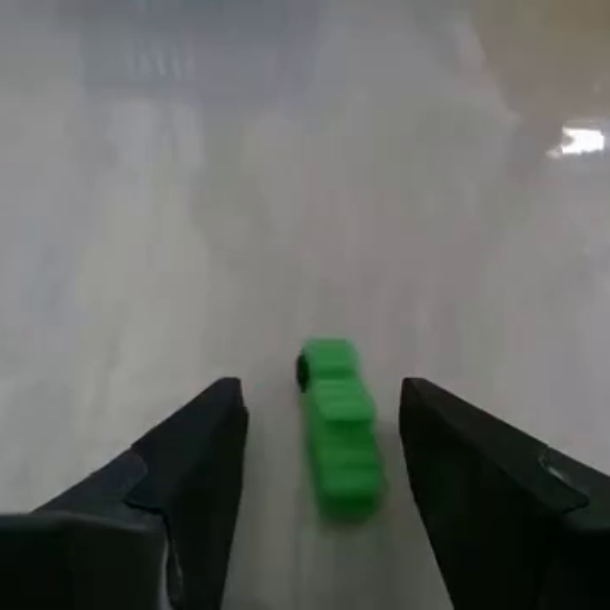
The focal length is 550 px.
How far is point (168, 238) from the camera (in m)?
0.14
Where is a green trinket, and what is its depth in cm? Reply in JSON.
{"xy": [339, 448], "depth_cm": 10.3}
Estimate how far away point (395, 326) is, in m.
0.12
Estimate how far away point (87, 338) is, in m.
0.12
